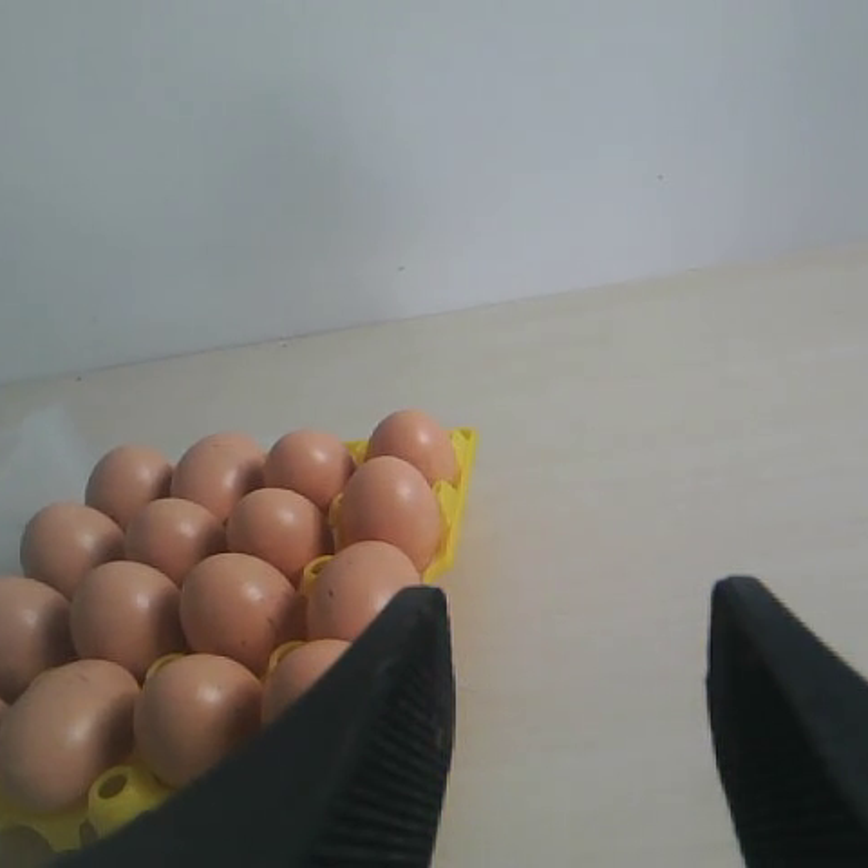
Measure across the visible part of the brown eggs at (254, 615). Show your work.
Physical span ≈ 4.8 cm
Edge pixels: (181, 588), (300, 632)
Apparent span = √((300 - 181)² + (632 - 588)²) = 127 px
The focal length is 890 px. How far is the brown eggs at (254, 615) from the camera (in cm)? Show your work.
Distance = focal length × physical span / apparent span = 890 × 4.8 / 127 = 33.6 cm
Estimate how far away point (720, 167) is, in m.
0.660
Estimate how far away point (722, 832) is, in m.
0.299
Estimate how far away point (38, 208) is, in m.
0.657
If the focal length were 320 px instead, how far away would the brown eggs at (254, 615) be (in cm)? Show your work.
Distance = focal length × physical span / apparent span = 320 × 4.8 / 127 = 12.1 cm
